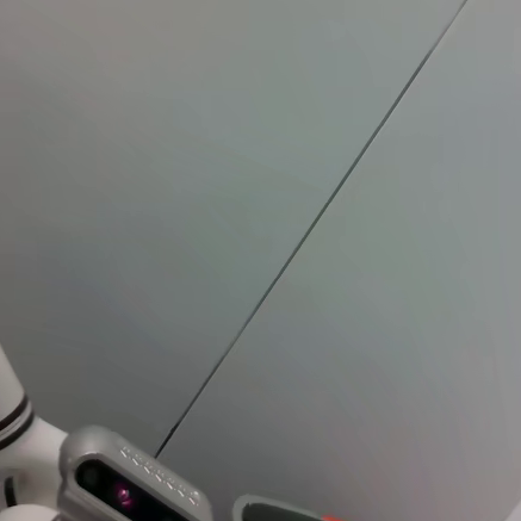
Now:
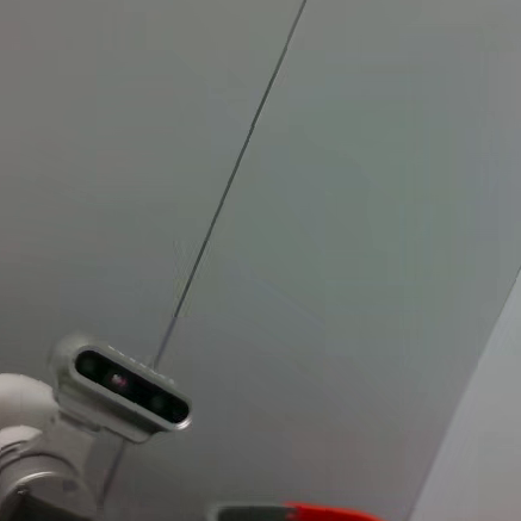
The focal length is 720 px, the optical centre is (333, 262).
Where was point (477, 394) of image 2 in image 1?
out of view
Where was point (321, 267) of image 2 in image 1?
[422, 285]
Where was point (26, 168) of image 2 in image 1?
[150, 126]
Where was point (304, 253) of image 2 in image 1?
[407, 267]
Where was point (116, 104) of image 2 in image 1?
[246, 78]
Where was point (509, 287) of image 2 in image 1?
out of view
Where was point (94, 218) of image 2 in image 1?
[204, 187]
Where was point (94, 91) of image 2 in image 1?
[228, 62]
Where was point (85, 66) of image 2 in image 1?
[223, 35]
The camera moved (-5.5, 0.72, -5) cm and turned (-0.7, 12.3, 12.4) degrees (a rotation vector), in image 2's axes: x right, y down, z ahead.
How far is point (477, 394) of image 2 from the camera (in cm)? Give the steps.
Same point in image 1: out of view, so can't triangulate
Depth ~ 93.7 cm
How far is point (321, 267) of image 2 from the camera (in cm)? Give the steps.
Same point in image 1: (422, 285)
Lens distortion: small
Corrected for the turn = (422, 285) rotated by (0.7, -12.3, -12.4) degrees = (270, 273)
Disparity in x = 270 - 321 = -51 px
Pixels from centre = 270 - 333 = -63 px
Depth = (focal length * move right - pixels from centre * move ahead) / disparity = (720 * (-5.5) - (-63) * (-5)) / (-51) = (-3960 - 315) / (-51) = -4275 / (-51) = 83.8 cm
